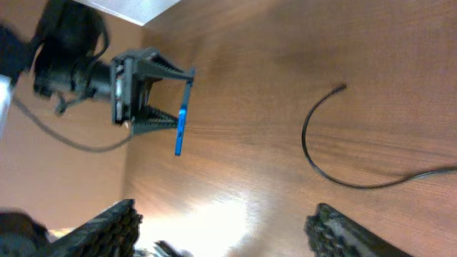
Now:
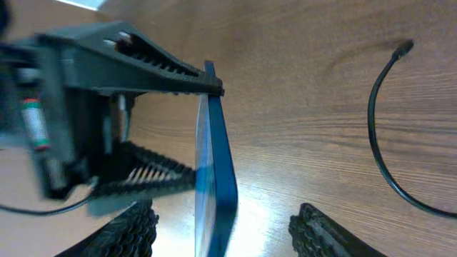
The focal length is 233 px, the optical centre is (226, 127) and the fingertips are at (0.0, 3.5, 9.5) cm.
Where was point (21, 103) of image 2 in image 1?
[115, 79]
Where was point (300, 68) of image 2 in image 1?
[283, 92]
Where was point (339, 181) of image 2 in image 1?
[298, 172]
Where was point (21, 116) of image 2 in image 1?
[114, 84]
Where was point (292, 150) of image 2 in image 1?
[270, 149]
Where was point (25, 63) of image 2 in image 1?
[120, 63]
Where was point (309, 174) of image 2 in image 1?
[279, 166]
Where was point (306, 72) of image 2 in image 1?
[287, 95]
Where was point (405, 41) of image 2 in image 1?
[341, 83]
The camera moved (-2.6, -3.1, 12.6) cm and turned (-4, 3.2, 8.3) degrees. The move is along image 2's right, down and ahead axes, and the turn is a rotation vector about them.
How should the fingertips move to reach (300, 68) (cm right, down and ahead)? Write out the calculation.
Same point in image 1: (283, 92)
Lens distortion: small
Without the rotation = (283, 92) rotated by (4, -3.2, -8.3) degrees = (263, 69)
Parallax in x = 263 - 300 = -37 px
Pixels from centre = 263 - 226 = 37 px
Depth = (focal length * move right - pixels from centre * move ahead) / parallax = (233 * (-2.6) - 37 * 12.6) / (-37) = (-605.8 - 466.2) / (-37) = -1072 / (-37) = 29.0 cm
Right of the camera = (x - centre x) * depth / focal length = (300 - 226) * 29.0 / 233 = 9.2 cm
Down from the camera = (y - centre y) * depth / focal length = (68 - 127) * 29.0 / 233 = -7.3 cm
From the fingertips = (right, down, depth) - fingertips = (9.2, -7.3, 29.0) - (0.0, 3.5, 9.5) = (9.2, -10.8, 19.5) cm
Between the fingers? no
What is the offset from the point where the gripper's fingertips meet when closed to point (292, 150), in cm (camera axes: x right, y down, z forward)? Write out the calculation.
Same point in image 1: (270, 149)
Lens distortion: small
Without the rotation = (270, 149) rotated by (4, -3.2, -8.3) degrees = (258, 127)
Parallax in x = 258 - 292 = -34 px
Pixels from centre = 258 - 226 = 32 px
Depth = (focal length * move right - pixels from centre * move ahead) / parallax = (233 * (-2.6) - 32 * 12.6) / (-34) = (-605.8 - 403.2) / (-34) = -1009 / (-34) = 29.7 cm
Right of the camera = (x - centre x) * depth / focal length = (292 - 226) * 29.7 / 233 = 8.4 cm
Down from the camera = (y - centre y) * depth / focal length = (150 - 127) * 29.7 / 233 = 2.9 cm
From the fingertips = (right, down, depth) - fingertips = (8.4, 2.9, 29.7) - (0.0, 3.5, 9.5) = (8.4, -0.6, 20.2) cm
Between the fingers? no
